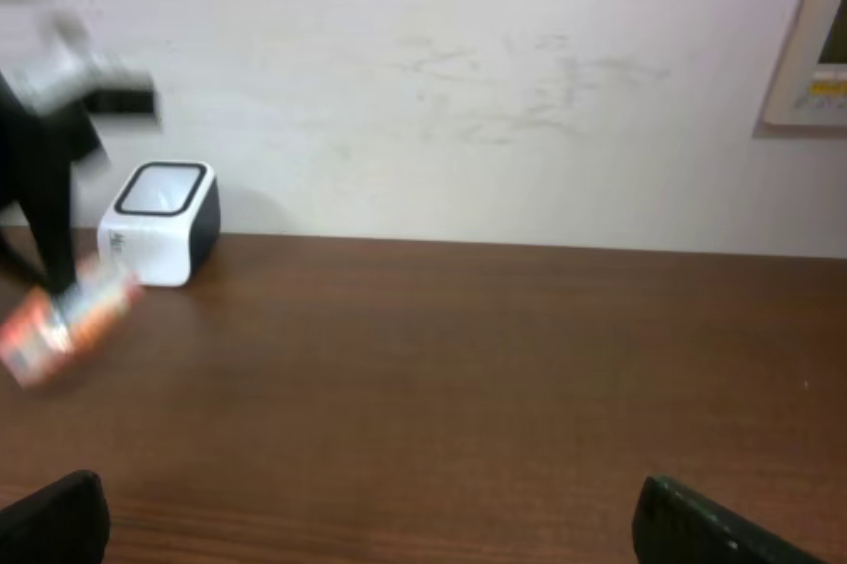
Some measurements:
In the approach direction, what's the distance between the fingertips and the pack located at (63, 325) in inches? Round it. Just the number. 7
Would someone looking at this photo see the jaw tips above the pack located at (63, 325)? no
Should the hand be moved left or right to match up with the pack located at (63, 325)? left
